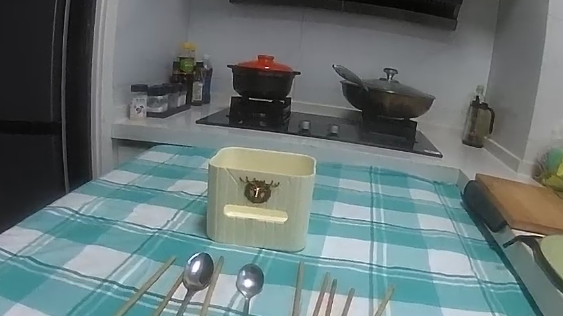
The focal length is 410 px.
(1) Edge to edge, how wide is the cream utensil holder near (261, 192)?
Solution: 154 mm.
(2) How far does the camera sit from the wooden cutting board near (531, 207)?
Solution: 726 mm.
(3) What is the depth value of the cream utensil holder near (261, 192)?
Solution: 585 mm.
